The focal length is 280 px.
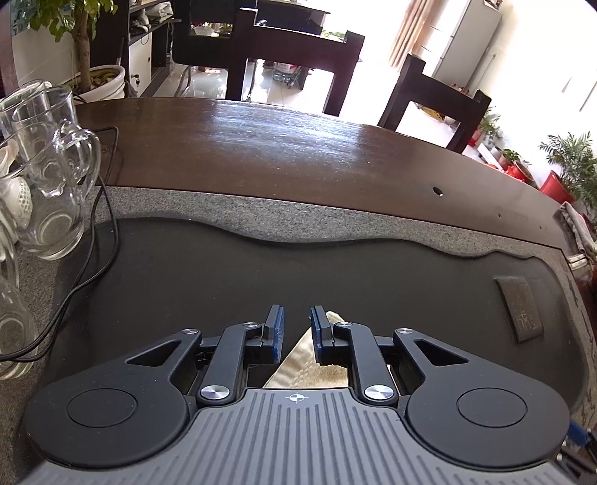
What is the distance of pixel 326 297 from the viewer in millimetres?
227

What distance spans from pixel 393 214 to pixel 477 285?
13.7cm

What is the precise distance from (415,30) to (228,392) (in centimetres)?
387.5

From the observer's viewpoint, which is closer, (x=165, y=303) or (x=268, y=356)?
(x=268, y=356)

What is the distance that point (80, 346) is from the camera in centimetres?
14.9

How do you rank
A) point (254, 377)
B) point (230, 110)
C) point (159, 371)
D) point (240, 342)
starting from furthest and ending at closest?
point (230, 110), point (254, 377), point (240, 342), point (159, 371)

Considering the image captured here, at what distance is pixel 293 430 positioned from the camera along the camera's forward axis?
0.156 ft

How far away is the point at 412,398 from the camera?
5.5 cm

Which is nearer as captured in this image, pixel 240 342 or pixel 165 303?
pixel 240 342

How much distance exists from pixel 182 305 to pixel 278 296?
0.248 feet

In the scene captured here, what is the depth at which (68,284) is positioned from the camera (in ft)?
0.554

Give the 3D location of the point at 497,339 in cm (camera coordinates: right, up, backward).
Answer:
(22.9, -10.8, -24.4)

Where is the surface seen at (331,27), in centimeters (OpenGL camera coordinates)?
(40.2, 254.6, -251.4)

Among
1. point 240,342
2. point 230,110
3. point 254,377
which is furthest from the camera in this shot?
point 230,110

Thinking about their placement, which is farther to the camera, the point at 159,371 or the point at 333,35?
the point at 333,35

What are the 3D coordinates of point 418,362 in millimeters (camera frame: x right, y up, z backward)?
(34, -33, -68)

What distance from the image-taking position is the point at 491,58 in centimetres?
211.2

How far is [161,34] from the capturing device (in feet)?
4.452

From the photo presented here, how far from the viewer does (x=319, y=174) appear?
12.50 inches

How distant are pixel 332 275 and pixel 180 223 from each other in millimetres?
143

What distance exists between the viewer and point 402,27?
2.433m

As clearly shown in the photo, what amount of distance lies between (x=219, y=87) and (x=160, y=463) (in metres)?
2.336

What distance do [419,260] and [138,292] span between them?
0.269 meters
